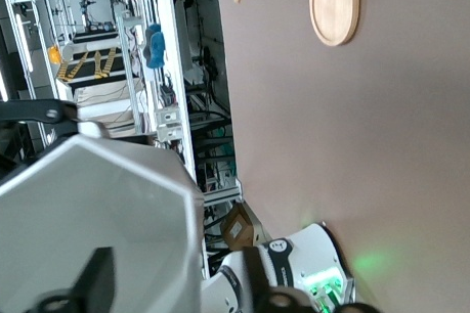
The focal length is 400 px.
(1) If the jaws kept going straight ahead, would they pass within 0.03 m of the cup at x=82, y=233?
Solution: no
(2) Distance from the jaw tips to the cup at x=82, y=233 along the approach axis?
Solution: 1.9 cm
